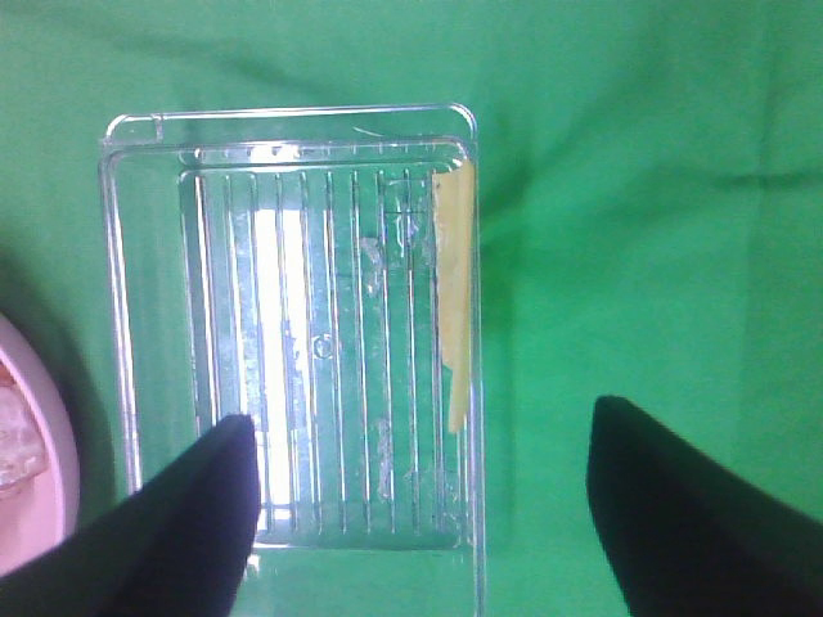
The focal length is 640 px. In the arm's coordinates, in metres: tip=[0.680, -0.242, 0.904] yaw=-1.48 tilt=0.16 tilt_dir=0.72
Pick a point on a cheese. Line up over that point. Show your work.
Cheese: pixel (453, 296)
Going straight down, the gripper lands at: (436, 270)
Gap right in the image ≈ 0.007 m
Gap up in the image ≈ -0.009 m
Image right, in the arm's axes = (cos(yaw), sin(yaw)) = (cos(-1.48), sin(-1.48)) = (0.091, -0.996)
Image up, in the arm's axes = (-sin(yaw), cos(yaw)) = (0.996, 0.091)
Move = gap right * image right + gap up * image up = 0.007 * (0.091, -0.996) + (-0.009) * (0.996, 0.091) = (-0.008, -0.008) m
Target = tip + move = (0.680, -0.242) + (-0.008, -0.008) = (0.672, -0.250) m
Distance to move = sqrt((-0.008)^2 + (-0.008)^2) = 0.011 m
Lined up to begin with (within 0.02 m)? 0.011 < 0.02, so yes
